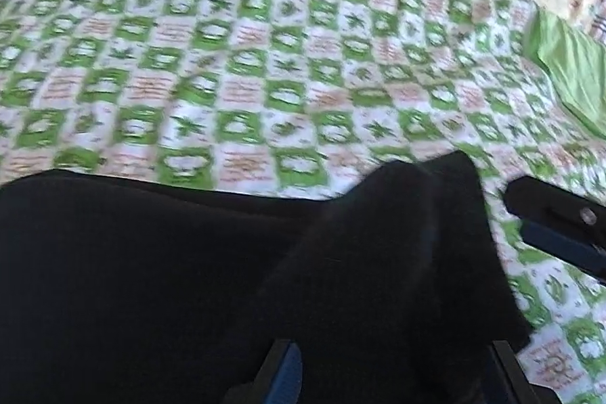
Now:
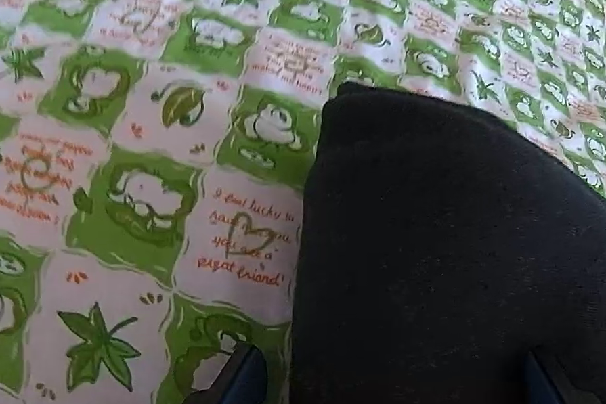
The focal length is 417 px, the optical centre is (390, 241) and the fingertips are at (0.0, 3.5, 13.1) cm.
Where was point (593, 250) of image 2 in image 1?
[156, 251]
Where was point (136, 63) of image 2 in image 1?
out of view
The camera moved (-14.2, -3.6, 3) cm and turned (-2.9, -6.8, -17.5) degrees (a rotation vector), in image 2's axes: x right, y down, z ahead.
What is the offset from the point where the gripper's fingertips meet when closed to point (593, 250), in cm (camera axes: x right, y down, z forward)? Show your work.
Same point in image 1: (156, 251)
Lens distortion: too large to triangulate
Depth by eye ~ 12.5 cm
Right of the camera ~ 6.7 cm
Down from the camera ~ 0.3 cm
From the fingertips = (right, down, depth) - fingertips = (6.7, 0.3, 12.5) - (0.0, 3.5, 13.1) = (6.7, -3.2, -0.6) cm
Between the fingers? no
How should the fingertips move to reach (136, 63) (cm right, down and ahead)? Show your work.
Same point in image 1: out of view, so can't triangulate
Depth by eye ~ 13.9 cm
Right of the camera ~ -10.6 cm
Down from the camera ~ -7.4 cm
From the fingertips = (right, down, depth) - fingertips = (-10.6, -7.4, 13.9) - (0.0, 3.5, 13.1) = (-10.6, -10.9, 0.8) cm
Between the fingers? no
